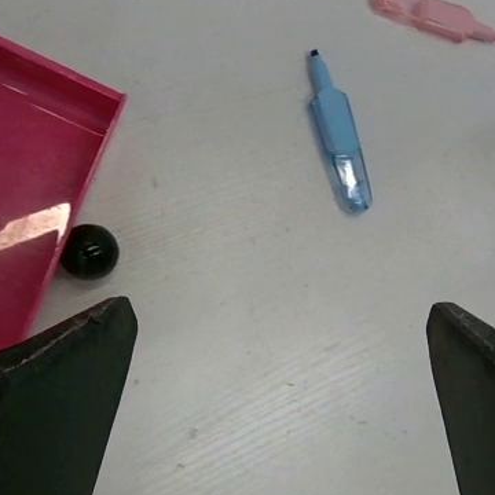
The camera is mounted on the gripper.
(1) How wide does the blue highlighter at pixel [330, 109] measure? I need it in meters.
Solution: My estimate is 0.027 meters.
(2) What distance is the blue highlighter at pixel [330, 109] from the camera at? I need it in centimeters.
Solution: About 36.5 centimeters from the camera.
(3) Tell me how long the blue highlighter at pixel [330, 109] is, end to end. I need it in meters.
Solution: Probably 0.116 meters.
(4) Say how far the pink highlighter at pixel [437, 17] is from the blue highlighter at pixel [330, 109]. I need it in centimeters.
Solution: I get 13.0 centimeters.
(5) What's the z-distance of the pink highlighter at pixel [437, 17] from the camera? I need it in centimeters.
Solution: Maybe 41.3 centimeters.
